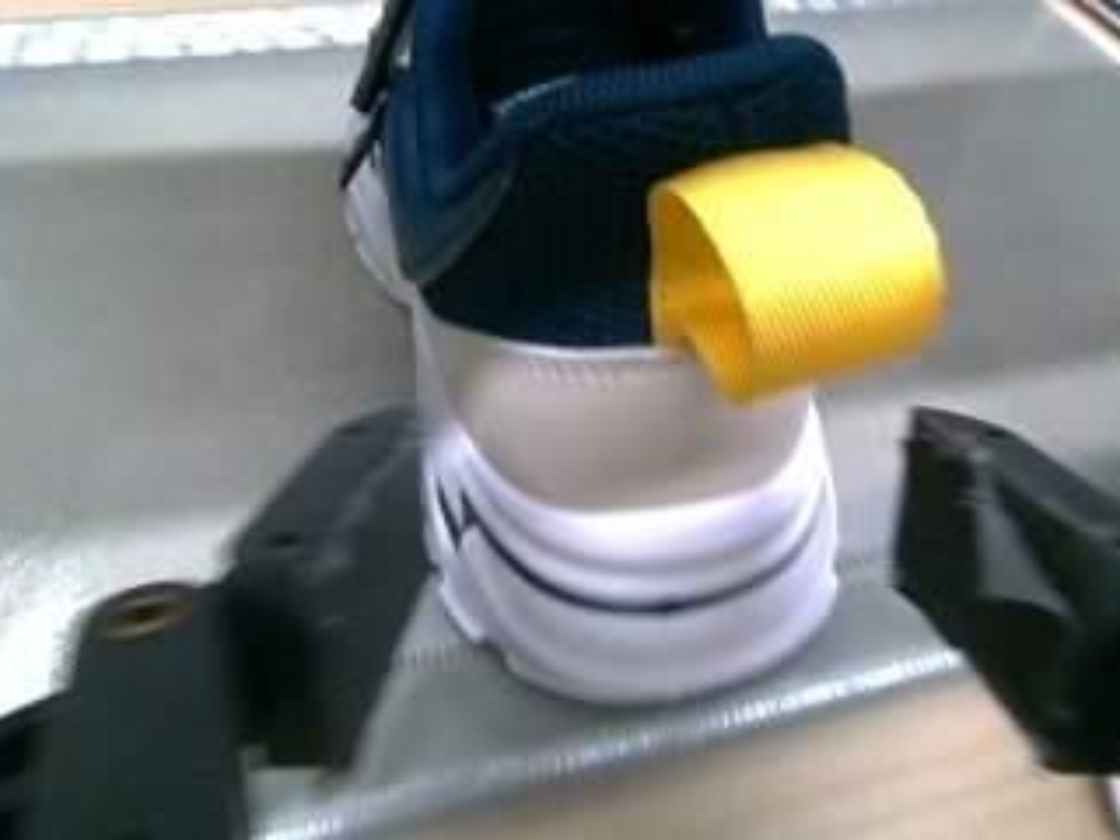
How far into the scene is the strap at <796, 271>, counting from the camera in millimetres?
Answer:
80 mm or so.
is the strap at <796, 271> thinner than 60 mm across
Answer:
yes
